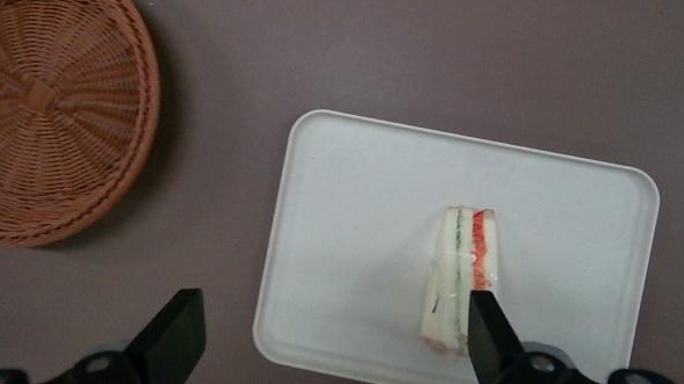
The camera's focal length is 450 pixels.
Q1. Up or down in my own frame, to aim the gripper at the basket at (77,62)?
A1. up

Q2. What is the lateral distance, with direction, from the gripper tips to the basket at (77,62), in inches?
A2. left 11.6 in

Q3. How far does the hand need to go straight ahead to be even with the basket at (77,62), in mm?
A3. 323 mm

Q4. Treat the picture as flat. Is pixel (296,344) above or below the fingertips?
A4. below

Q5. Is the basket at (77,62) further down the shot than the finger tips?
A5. no

